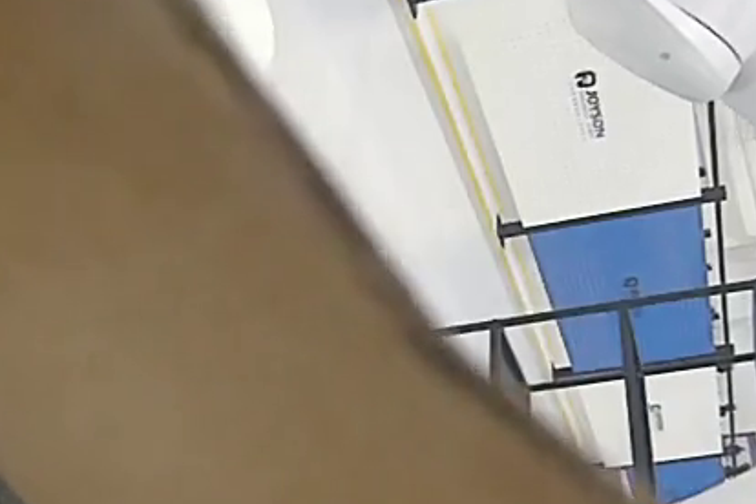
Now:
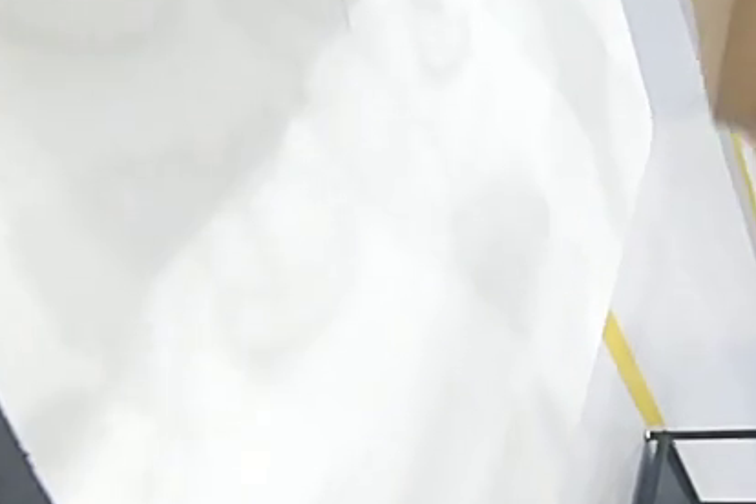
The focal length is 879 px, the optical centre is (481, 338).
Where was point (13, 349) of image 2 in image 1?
out of view
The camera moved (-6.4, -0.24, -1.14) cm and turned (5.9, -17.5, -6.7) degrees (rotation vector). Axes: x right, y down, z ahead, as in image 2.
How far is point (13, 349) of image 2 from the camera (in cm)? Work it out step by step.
Same point in image 1: out of view, so can't triangulate
Depth by eye: about 21.3 cm
